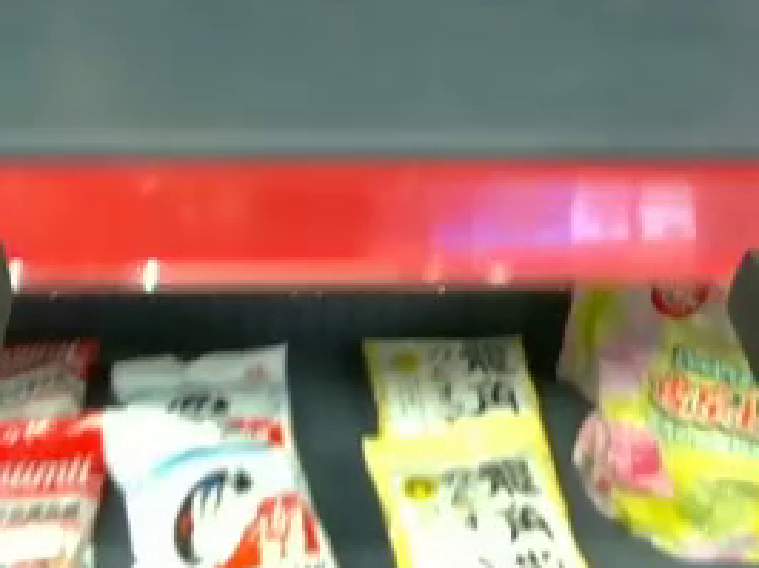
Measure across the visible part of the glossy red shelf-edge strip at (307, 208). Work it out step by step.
Actual size ≈ 3.4 cm
Opposite edges: (307, 164), (308, 284)
Size in pixels = √((308 − 307)² + (284 − 164)²) = 120 px
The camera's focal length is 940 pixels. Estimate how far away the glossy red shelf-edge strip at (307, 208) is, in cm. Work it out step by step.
Distance from the camera = focal length × actual size / size in pixels = 940 × 3.4 / 120 = 26.6 cm
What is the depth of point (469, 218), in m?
0.259
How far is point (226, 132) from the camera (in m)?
0.262
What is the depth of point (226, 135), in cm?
26.1
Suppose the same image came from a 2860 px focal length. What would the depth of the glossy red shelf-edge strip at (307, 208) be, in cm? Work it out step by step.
Distance from the camera = focal length × actual size / size in pixels = 2860 × 3.4 / 120 = 81.0 cm
